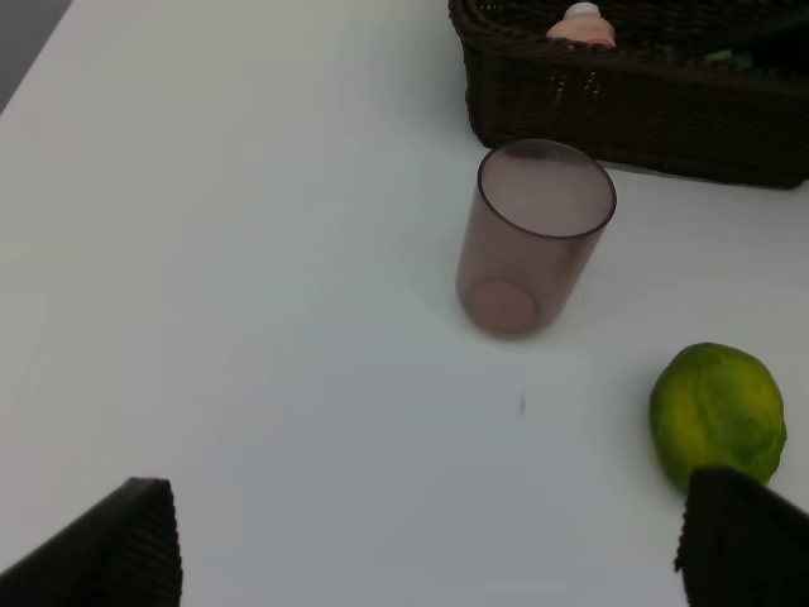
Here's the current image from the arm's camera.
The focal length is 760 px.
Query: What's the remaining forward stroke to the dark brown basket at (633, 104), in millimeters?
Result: ~383 millimeters
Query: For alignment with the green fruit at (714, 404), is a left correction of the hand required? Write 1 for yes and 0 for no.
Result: 0
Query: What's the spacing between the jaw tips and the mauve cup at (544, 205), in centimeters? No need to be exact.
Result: ~30 centimeters
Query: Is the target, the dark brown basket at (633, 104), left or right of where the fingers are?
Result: right
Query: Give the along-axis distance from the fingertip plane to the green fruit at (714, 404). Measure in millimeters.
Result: ~213 millimeters
